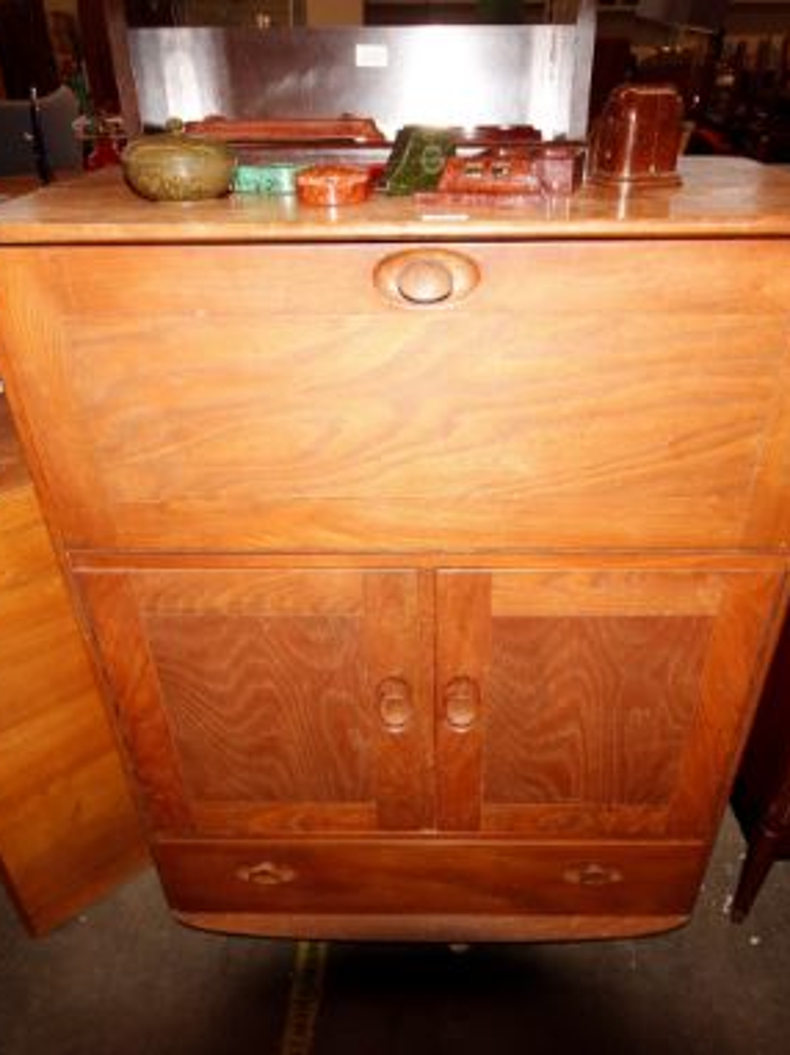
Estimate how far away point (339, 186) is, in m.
0.772
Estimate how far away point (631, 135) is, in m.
0.862
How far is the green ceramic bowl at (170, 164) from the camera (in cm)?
78.1
